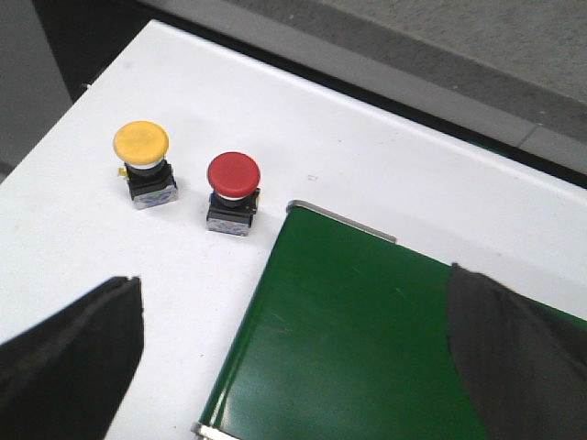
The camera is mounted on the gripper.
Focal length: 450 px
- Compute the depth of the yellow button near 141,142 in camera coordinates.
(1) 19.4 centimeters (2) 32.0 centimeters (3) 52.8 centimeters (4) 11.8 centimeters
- (2) 32.0 centimeters
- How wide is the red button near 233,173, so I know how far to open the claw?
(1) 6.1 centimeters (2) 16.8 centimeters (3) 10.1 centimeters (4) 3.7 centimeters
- (4) 3.7 centimeters
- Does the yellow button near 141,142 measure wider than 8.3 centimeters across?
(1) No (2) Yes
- (1) No
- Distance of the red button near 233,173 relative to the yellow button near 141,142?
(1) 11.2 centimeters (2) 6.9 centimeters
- (2) 6.9 centimeters
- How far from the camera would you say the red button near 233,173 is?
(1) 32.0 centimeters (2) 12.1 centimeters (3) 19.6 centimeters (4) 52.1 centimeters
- (1) 32.0 centimeters
